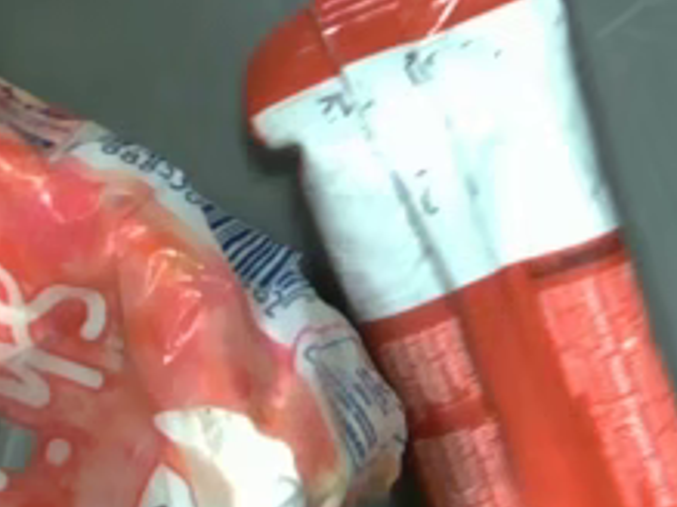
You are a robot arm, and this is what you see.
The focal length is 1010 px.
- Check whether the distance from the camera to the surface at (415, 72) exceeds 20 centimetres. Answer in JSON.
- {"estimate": false}
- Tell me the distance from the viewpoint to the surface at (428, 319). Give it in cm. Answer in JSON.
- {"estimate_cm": 10.0}
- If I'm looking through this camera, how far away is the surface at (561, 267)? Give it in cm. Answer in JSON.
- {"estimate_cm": 10.0}
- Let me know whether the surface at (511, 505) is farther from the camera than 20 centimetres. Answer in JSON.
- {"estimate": false}
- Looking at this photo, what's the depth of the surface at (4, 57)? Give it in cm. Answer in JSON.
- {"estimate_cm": 11.2}
